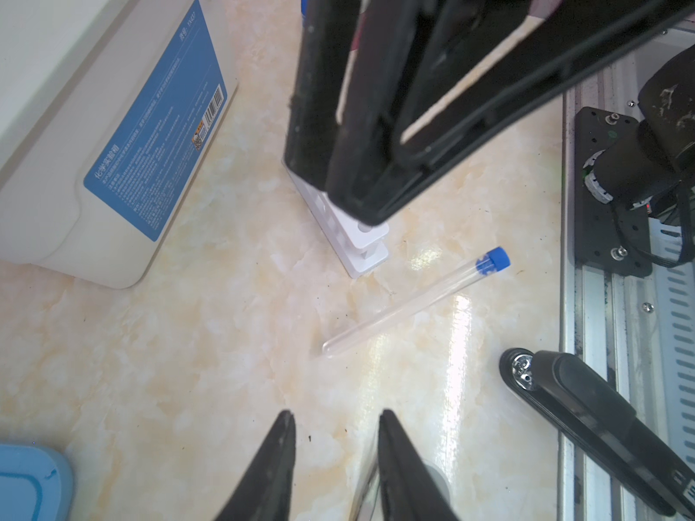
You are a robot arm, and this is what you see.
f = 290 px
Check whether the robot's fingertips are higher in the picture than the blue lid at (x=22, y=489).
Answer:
Yes.
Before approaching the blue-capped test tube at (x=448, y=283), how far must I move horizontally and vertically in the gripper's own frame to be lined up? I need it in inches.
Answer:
Shift 4.7 in to the right and 2.5 in down.
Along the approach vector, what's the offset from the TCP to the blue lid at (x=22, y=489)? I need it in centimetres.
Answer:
About 6.9 cm, forward only.
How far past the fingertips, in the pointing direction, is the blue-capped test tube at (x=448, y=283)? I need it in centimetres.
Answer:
Roughly 19.1 cm ahead of the tips.
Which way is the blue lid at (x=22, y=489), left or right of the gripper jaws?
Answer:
Hmm, left.
